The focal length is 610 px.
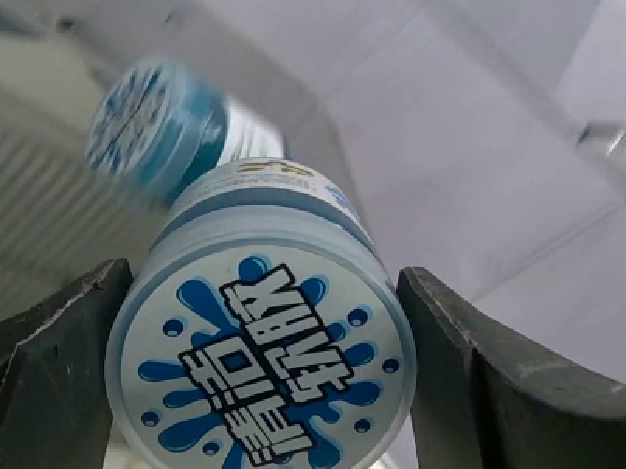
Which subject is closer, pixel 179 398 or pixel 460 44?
pixel 179 398

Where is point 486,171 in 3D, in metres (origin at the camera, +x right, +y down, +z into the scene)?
(0.148, -0.054, 0.525)

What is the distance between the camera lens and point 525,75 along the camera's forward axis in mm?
502

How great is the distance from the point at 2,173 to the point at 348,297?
150 mm

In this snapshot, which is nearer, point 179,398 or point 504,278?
point 179,398

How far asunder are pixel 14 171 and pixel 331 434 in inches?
5.89

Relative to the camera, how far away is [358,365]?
0.408 ft

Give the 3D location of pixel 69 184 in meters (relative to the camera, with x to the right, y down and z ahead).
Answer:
(-0.090, -0.019, 0.220)

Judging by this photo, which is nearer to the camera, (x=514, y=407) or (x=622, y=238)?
(x=514, y=407)

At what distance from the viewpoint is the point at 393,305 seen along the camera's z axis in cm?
12.0

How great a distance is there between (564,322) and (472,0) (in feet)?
0.93

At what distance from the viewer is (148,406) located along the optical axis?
12.5 cm

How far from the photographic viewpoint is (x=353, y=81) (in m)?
0.54

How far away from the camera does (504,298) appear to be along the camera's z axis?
0.54m

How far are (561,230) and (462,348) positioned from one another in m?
0.46

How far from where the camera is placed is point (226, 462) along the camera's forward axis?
0.13 m

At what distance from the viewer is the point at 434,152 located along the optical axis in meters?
0.53

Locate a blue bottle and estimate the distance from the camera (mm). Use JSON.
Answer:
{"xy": [260, 376], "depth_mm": 125}
